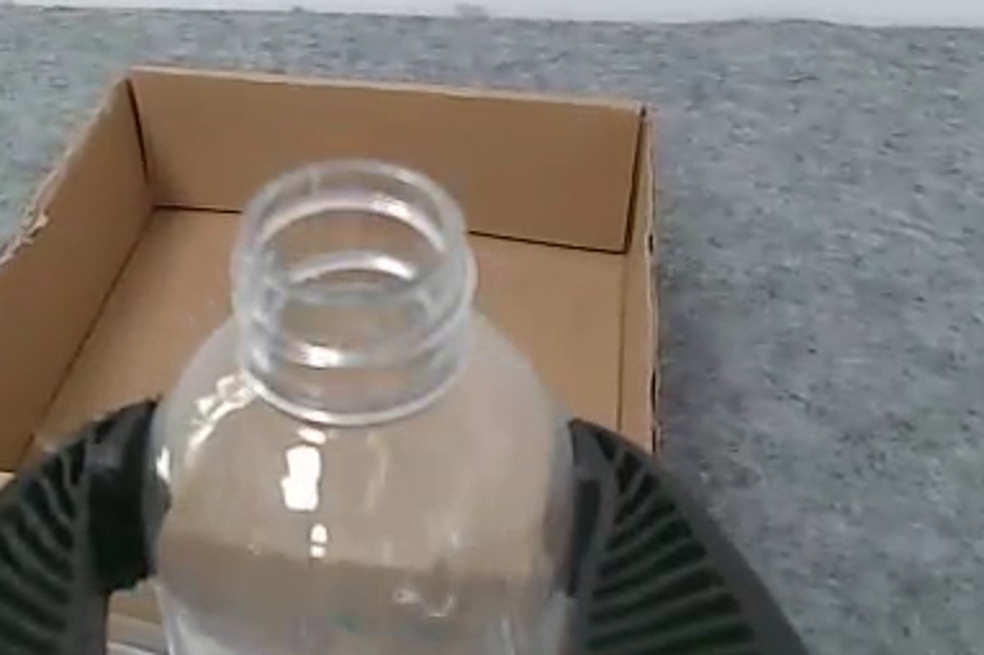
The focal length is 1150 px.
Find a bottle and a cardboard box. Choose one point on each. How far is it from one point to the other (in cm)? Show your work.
Bottle: pixel (363, 455), depth ≈ 10.7 cm
Cardboard box: pixel (83, 322), depth ≈ 33.2 cm
Difference across the image ≈ 7.9 cm
Depth difference = 33.2 - 10.7 = 22.5 cm
Straight-line distance = √(difference across the image² + depth difference²) = √(7.9² + 22.5²) = 23.8 cm
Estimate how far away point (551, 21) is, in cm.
47.4
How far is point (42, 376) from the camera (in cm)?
31.1
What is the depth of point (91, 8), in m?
0.497
